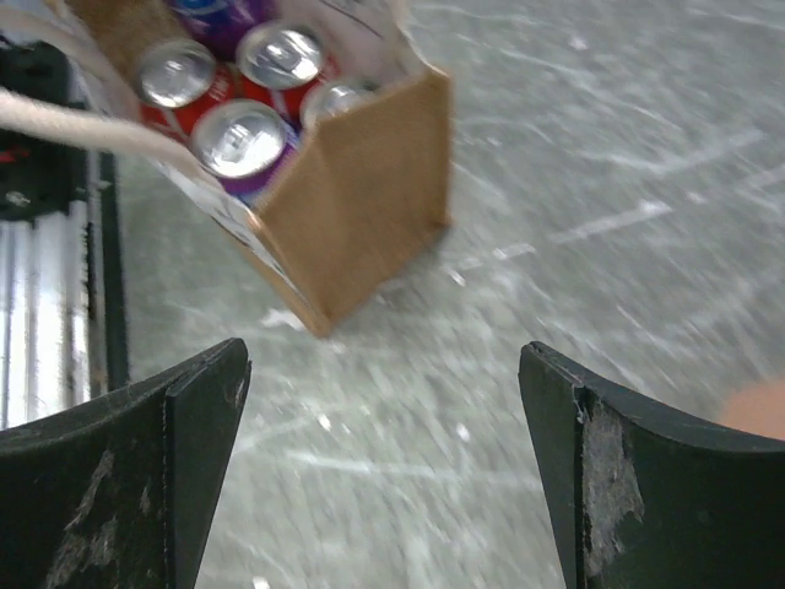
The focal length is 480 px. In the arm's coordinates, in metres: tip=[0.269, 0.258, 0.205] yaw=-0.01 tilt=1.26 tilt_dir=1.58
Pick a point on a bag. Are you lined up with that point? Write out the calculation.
Bag: pixel (358, 203)
Where the gripper would land if lowered straight down: (415, 421)
Error right in the picture ≈ -0.029 m
Error up in the picture ≈ 0.116 m
Picture right, in the arm's axes = (cos(yaw), sin(yaw)) = (cos(-0.01), sin(-0.01)) = (1.000, -0.010)
Picture up, in the arm's axes = (-sin(yaw), cos(yaw)) = (0.010, 1.000)
Move = error right * picture right + error up * picture up = -0.029 * (1.000, -0.010) + 0.116 * (0.010, 1.000) = (-0.028, 0.116) m
Target = tip + move = (0.269, 0.258) + (-0.028, 0.116) = (0.241, 0.374) m
Distance to move = sqrt((-0.028)^2 + 0.116^2) = 0.119 m
Lined up (within 0.02 m)? 0.119 >= 0.02, so no
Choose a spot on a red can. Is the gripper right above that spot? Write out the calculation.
Red can: pixel (180, 80)
Where the gripper would land if lowered straight down: (415, 421)
Error right in the picture ≈ -0.142 m
Error up in the picture ≈ 0.197 m
Picture right, in the arm's axes = (cos(yaw), sin(yaw)) = (cos(-0.01), sin(-0.01)) = (1.000, -0.010)
Picture up, in the arm's axes = (-sin(yaw), cos(yaw)) = (0.010, 1.000)
Move = error right * picture right + error up * picture up = -0.142 * (1.000, -0.010) + 0.197 * (0.010, 1.000) = (-0.140, 0.198) m
Target = tip + move = (0.269, 0.258) + (-0.140, 0.198) = (0.129, 0.456) m
Distance to move = sqrt((-0.140)^2 + 0.198^2) = 0.242 m
Lined up (within 0.02 m)? 0.242 >= 0.02, so no
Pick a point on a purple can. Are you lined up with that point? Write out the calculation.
Purple can: pixel (216, 23)
Where the gripper would land if lowered straight down: (415, 421)
Error right in the picture ≈ -0.119 m
Error up in the picture ≈ 0.231 m
Picture right, in the arm's axes = (cos(yaw), sin(yaw)) = (cos(-0.01), sin(-0.01)) = (1.000, -0.010)
Picture up, in the arm's axes = (-sin(yaw), cos(yaw)) = (0.010, 1.000)
Move = error right * picture right + error up * picture up = -0.119 * (1.000, -0.010) + 0.231 * (0.010, 1.000) = (-0.117, 0.232) m
Target = tip + move = (0.269, 0.258) + (-0.117, 0.232) = (0.152, 0.490) m
Distance to move = sqrt((-0.117)^2 + 0.232^2) = 0.260 m
Lined up (within 0.02 m)? 0.260 >= 0.02, so no
